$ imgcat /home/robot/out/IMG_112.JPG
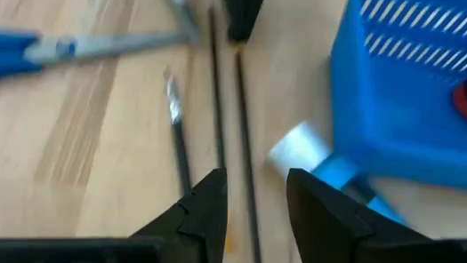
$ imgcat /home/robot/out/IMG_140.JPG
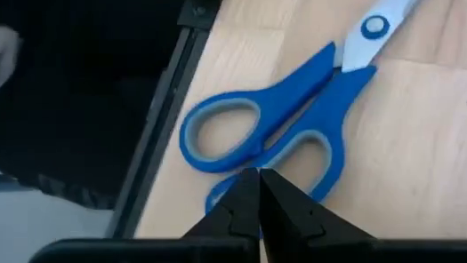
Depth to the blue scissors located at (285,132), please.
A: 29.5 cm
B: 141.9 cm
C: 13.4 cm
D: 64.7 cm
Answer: C
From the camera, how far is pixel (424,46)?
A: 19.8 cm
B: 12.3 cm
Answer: B
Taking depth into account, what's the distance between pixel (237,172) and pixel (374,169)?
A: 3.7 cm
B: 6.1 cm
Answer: B
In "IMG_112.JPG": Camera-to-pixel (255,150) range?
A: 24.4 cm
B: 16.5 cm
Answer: B
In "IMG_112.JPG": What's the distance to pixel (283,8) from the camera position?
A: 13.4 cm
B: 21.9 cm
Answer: B
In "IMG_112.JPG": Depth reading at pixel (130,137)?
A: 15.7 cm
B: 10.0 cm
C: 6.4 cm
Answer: A
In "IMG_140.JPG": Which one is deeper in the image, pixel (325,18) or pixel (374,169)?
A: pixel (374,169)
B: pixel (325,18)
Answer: B
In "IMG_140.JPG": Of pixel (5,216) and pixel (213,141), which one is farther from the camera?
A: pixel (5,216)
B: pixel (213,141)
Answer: A
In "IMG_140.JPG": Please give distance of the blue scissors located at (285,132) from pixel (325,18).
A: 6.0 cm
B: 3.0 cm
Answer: A
